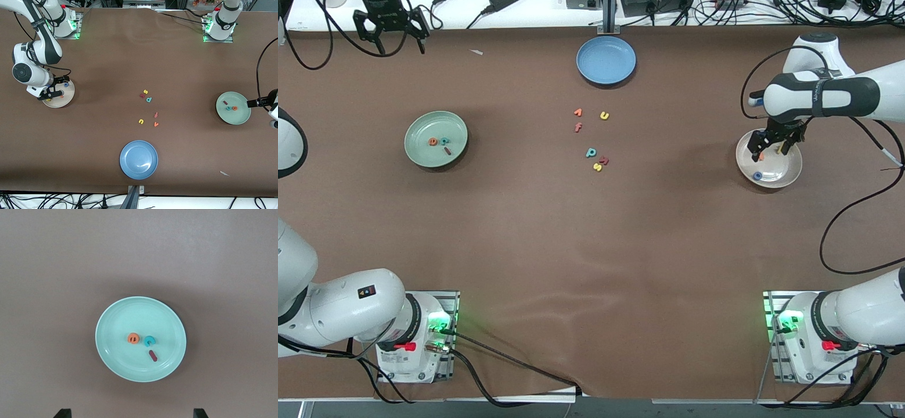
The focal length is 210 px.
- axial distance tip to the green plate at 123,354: 12 in
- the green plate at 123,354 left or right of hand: Left
